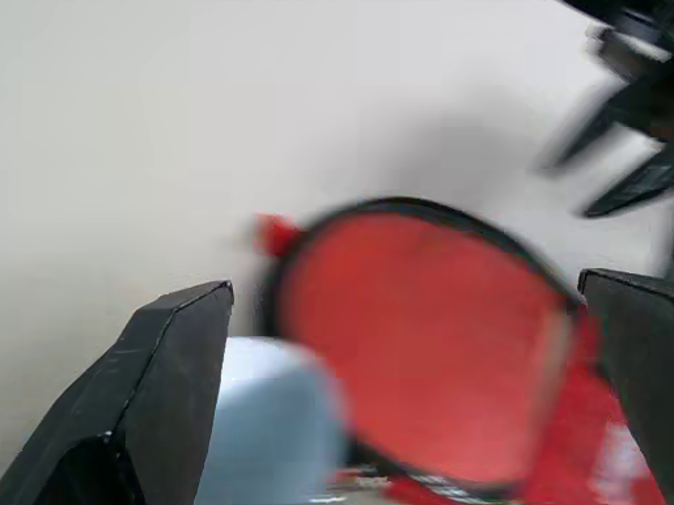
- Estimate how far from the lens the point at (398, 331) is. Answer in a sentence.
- The distance between the lens and the point at (398, 331) is 26.6 centimeters.
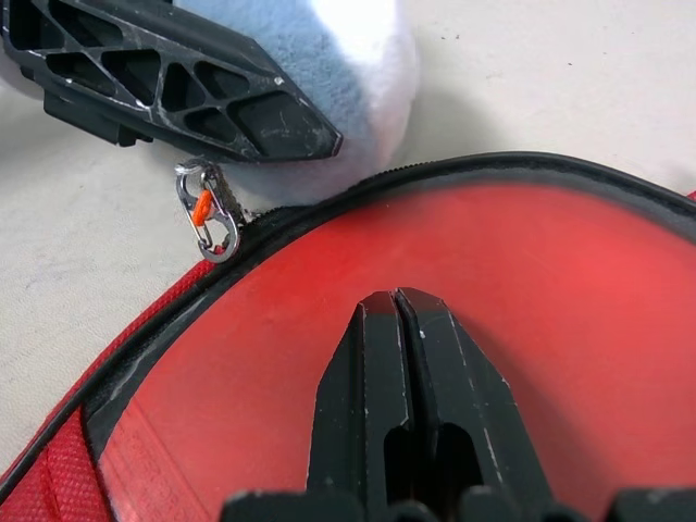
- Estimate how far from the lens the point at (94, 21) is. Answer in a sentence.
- The distance between the lens and the point at (94, 21) is 9.0 centimeters.
